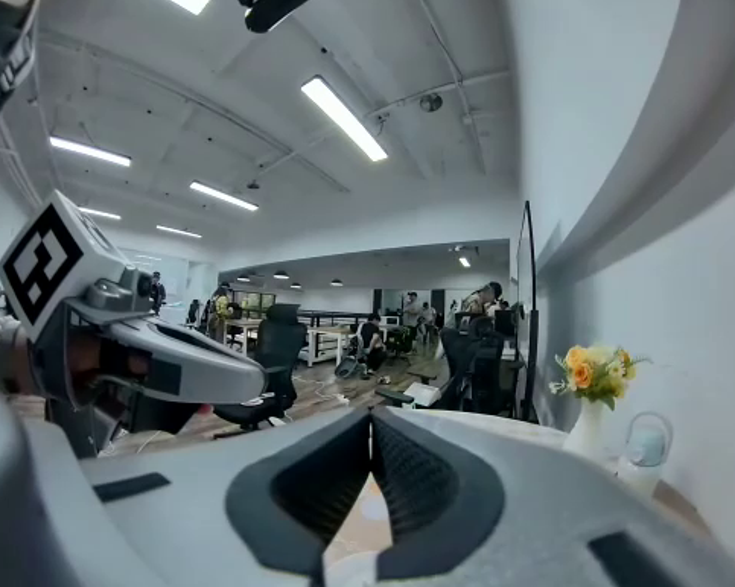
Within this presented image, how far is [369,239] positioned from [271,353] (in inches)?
102.69

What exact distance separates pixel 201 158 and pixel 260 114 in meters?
1.669

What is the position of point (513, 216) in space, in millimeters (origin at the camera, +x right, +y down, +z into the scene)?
(1970, -1039, 2698)

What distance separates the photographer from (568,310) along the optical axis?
1247 mm

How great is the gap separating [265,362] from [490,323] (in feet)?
5.213

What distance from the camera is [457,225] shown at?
121.30 inches

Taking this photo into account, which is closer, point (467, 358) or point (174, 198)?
point (467, 358)

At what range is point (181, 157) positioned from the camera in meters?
2.870

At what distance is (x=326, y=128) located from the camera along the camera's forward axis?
246.6cm

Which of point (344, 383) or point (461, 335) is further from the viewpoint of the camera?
point (344, 383)

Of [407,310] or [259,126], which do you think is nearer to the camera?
[259,126]

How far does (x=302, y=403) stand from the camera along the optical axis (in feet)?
8.331

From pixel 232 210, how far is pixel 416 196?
13.083ft

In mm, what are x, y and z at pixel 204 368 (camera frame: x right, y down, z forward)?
(-93, 43, 111)

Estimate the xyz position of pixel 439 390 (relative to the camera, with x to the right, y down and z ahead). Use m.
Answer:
(0.536, 0.726, 1.599)

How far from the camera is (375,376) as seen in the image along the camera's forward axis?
369.2 cm

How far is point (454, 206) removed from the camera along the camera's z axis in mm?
3117

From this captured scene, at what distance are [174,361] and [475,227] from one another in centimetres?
341.4

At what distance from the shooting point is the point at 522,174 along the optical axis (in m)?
2.070

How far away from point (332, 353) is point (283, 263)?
2.078 metres

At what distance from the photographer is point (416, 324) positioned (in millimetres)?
4232

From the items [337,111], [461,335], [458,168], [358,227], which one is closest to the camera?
[461,335]

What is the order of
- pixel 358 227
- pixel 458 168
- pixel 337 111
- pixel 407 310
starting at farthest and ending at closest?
pixel 407 310, pixel 358 227, pixel 458 168, pixel 337 111
